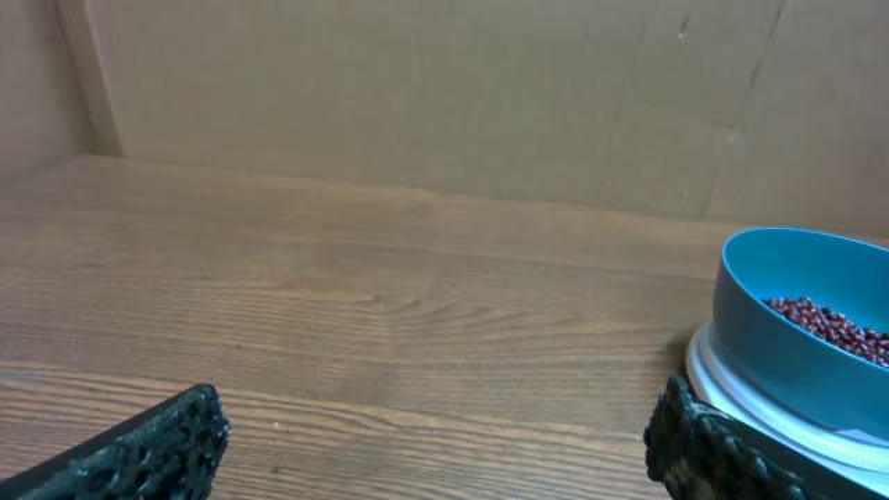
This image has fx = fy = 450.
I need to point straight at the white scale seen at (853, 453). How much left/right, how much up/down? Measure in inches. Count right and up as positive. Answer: [9.1, -5.6]
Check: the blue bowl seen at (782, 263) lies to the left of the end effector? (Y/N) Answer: N
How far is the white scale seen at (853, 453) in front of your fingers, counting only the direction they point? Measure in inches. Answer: 4.2
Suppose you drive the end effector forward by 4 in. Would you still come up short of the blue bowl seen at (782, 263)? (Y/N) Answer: Y
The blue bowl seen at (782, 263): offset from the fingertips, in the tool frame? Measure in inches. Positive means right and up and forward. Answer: [10.4, -3.5, 9.5]
